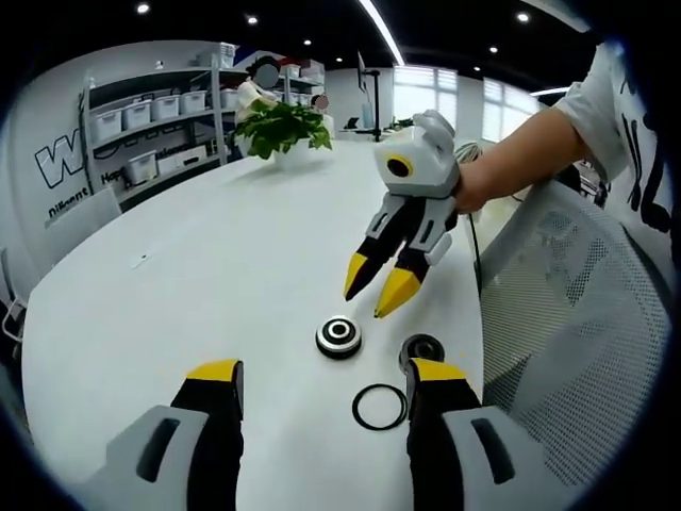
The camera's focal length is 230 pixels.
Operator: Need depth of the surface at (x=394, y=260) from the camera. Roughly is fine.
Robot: 323 millimetres
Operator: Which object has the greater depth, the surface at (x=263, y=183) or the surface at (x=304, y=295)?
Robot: The surface at (x=263, y=183)
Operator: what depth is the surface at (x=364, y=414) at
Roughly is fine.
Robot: 150 millimetres
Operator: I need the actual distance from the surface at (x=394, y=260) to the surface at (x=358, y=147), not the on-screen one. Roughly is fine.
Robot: 1255 millimetres
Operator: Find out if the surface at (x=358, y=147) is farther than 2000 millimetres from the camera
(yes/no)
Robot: No
